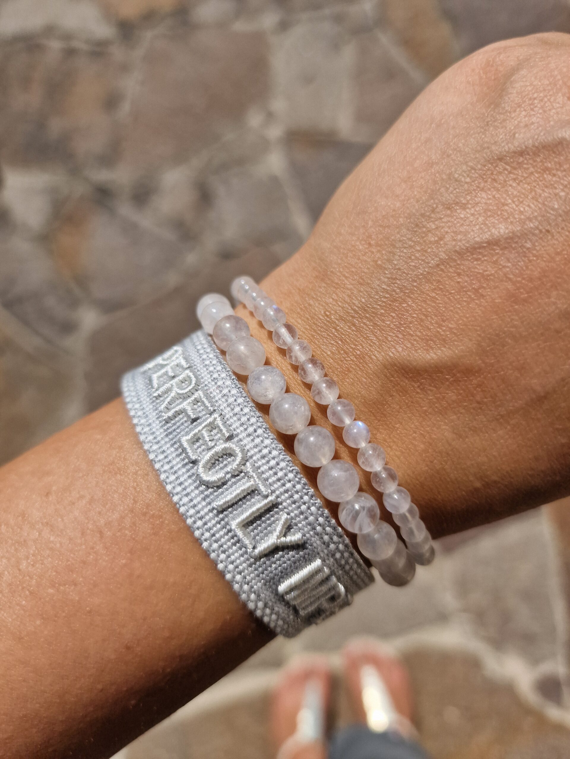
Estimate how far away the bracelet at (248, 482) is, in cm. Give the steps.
Edge pixels: (150, 361), (326, 617)
True size ≈ 6.2 cm
Size in pixels = √((326 - 150)² + (617 - 361)²) = 311 px
Focal length ≈ 500 px
Depth = focal length · true size / size in pixels = 500 · 6.2 / 311 = 10.0 cm
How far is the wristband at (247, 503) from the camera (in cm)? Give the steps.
Edge pixels: (152, 359), (328, 617)
True size ≈ 6.3 cm
Size in pixels = √((328 - 152)² + (617 - 359)²) = 312 px
Depth = focal length · true size / size in pixels = 500 · 6.3 / 312 = 10.1 cm
